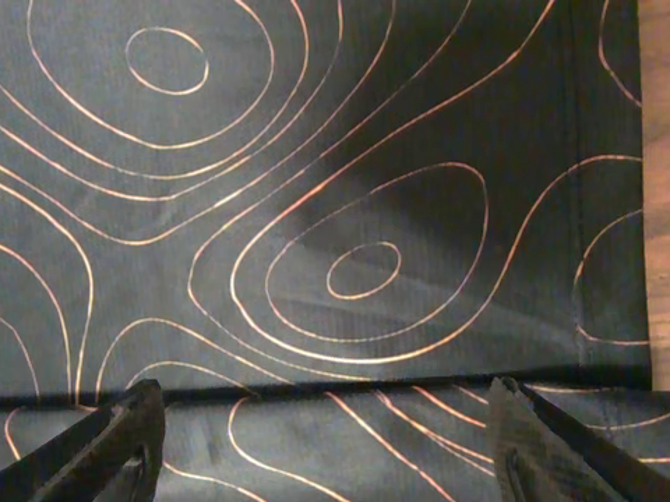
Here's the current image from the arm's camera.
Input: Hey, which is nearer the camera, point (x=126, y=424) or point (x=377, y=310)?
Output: point (x=126, y=424)
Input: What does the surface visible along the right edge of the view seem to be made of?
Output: It looks like brown wood or a wood-like material.
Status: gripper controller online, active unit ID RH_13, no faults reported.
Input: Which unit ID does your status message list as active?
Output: RH_13
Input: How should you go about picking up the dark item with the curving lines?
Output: Pinch it gently at an edge or fold and lift slowly so it doesn't bunch up.
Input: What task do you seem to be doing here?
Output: You seem to be handling a patterned cloth, perhaps folding or flattening it.
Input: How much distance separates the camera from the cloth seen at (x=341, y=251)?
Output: 0.146 m
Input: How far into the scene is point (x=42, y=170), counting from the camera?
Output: 0.157 m
